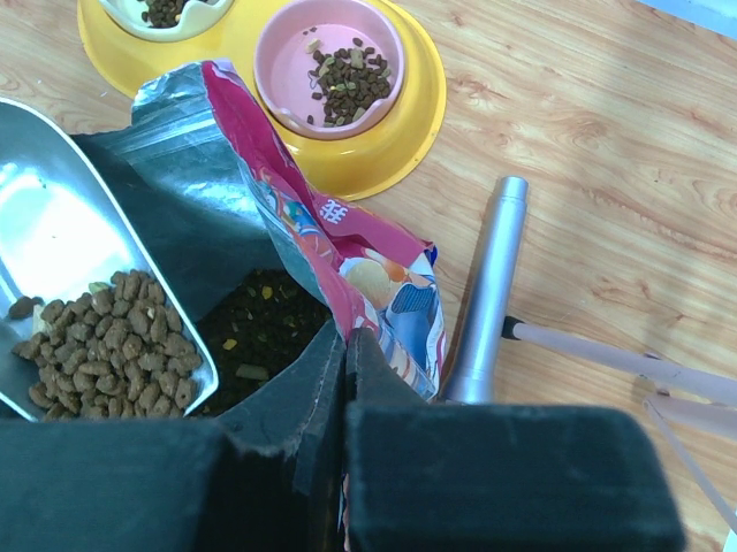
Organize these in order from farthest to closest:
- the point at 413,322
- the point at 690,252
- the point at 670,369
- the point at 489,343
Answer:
the point at 690,252 > the point at 489,343 > the point at 670,369 > the point at 413,322

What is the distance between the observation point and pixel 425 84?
439mm

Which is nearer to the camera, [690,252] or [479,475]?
[479,475]

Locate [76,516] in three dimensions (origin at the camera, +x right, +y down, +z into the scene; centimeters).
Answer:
(-1.8, 1.5, 3.0)

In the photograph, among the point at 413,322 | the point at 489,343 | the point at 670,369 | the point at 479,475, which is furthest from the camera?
the point at 489,343

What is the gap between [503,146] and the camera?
1.514ft

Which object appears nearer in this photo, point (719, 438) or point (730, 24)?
point (719, 438)

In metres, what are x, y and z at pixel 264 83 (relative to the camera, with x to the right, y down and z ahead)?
(-0.089, -0.165, 0.419)

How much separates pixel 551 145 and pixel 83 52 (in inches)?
18.00

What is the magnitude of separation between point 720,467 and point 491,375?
0.225 meters

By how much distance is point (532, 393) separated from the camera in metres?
0.437

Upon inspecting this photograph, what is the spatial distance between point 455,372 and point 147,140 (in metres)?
0.303

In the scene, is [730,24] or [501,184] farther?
[730,24]

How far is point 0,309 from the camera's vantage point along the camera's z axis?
0.636 ft

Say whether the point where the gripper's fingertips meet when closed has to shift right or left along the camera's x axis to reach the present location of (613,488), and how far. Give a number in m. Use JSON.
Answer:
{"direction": "right", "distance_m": 0.021}

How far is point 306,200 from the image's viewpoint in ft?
0.585

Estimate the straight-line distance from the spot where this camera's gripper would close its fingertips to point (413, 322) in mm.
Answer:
63

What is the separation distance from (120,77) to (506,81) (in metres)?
0.364

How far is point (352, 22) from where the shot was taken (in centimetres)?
43.8

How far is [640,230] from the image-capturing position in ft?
1.484

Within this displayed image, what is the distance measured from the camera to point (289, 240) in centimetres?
15.4

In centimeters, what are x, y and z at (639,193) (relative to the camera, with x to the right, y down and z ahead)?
(25.2, -7.7, 45.6)

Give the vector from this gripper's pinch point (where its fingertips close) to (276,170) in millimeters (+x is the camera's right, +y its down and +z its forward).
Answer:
(-25, -53, 19)

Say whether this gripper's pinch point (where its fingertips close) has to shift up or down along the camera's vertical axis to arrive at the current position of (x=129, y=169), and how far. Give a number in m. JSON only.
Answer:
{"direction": "up", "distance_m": 0.060}

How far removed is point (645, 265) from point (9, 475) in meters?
0.501

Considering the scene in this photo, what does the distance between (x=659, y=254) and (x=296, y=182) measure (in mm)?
402

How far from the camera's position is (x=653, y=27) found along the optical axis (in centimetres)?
47.4
